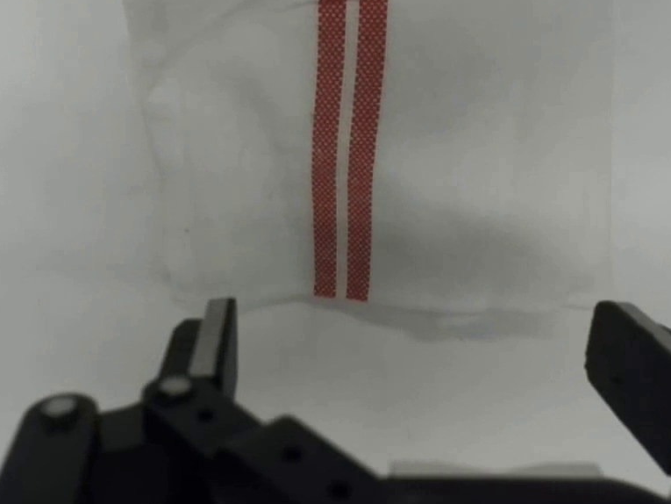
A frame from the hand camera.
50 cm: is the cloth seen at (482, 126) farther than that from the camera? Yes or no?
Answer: No
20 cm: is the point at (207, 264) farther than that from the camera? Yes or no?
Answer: Yes
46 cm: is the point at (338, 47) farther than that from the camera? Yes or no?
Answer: No
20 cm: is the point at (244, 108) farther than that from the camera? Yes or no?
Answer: Yes
